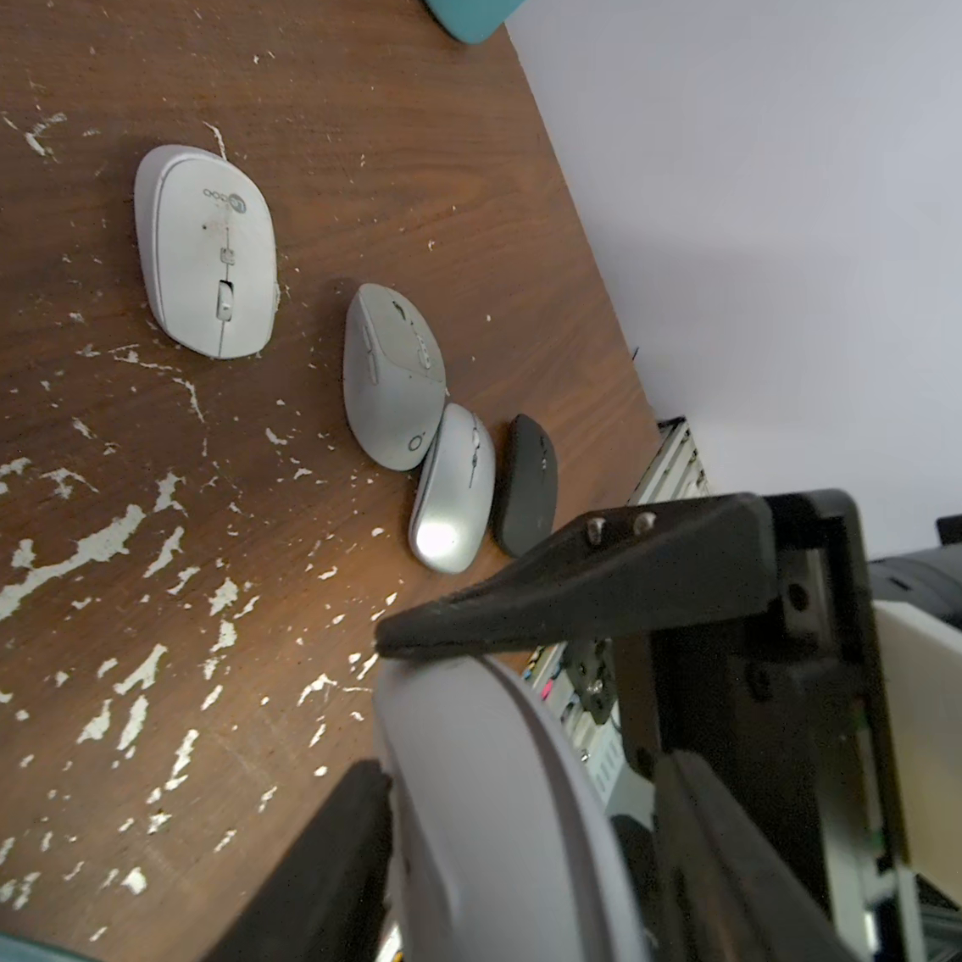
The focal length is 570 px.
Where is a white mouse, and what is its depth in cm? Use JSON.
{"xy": [204, 228], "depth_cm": 26.0}
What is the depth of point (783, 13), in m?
0.518
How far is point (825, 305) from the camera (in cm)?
62.3
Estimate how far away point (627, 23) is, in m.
0.561
